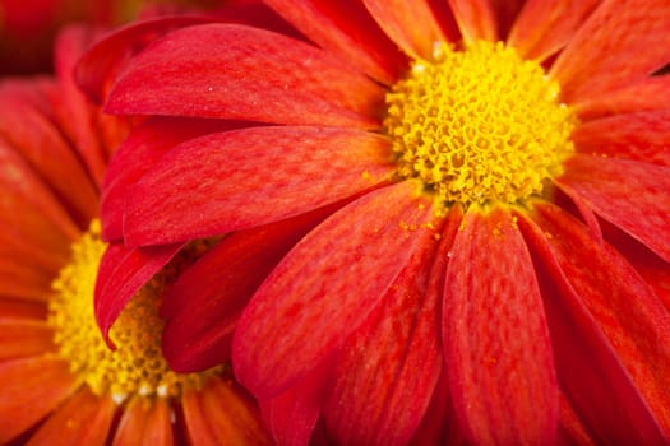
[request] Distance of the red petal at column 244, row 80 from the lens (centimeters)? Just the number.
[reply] 11.9
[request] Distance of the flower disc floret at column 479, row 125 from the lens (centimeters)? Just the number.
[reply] 12.3
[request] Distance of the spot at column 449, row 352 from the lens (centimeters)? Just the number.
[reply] 11.0
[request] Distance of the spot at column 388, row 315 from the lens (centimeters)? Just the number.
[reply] 11.4
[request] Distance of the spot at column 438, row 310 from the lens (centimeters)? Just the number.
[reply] 11.5
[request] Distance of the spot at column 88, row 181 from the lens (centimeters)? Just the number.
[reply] 14.8
